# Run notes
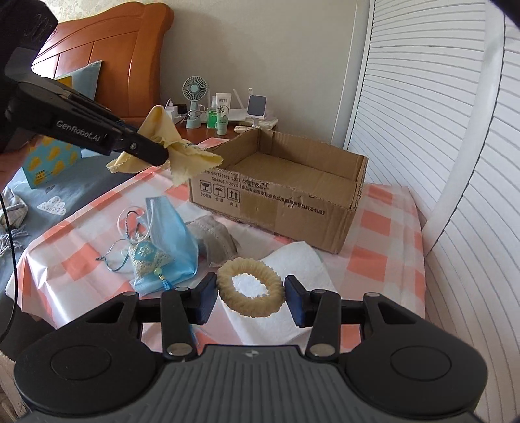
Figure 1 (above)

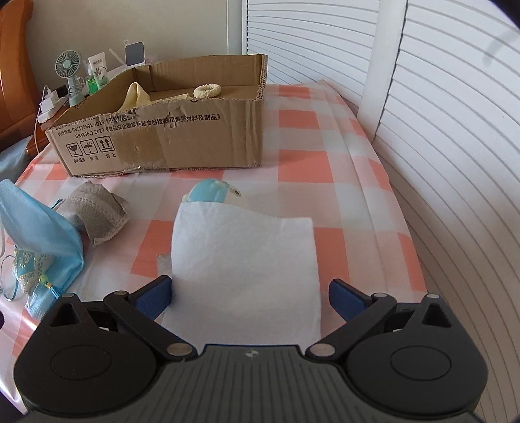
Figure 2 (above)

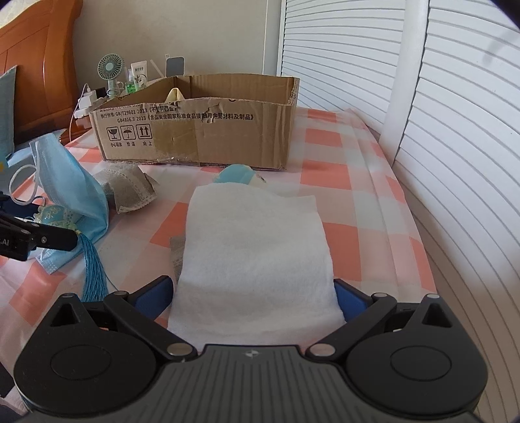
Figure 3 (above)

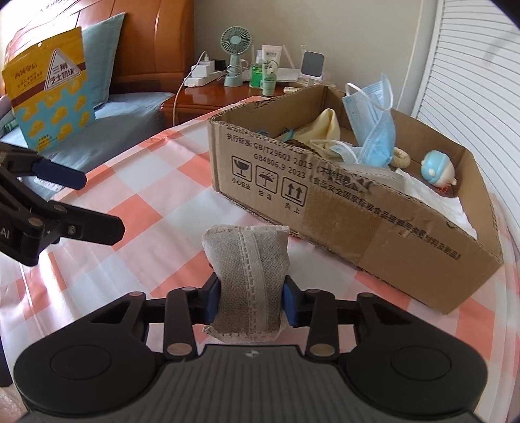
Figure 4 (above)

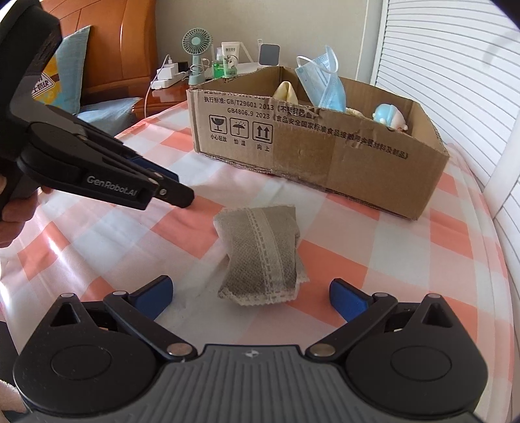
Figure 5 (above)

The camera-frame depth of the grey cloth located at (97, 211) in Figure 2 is 17.9 centimetres.
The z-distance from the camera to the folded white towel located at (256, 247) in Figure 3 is 13.2 centimetres.
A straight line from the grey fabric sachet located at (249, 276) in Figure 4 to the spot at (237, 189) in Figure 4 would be 10.9 centimetres long.
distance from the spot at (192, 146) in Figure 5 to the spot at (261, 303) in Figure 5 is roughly 22.4 centimetres
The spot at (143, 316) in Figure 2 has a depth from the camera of 7.1 centimetres.
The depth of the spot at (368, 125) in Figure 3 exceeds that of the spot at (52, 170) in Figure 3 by 30.9 centimetres.
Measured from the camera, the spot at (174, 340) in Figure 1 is 6.0 centimetres away.
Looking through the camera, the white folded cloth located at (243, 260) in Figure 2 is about 12.9 centimetres away.
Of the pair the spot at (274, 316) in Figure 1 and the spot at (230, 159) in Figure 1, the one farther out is the spot at (230, 159) in Figure 1.
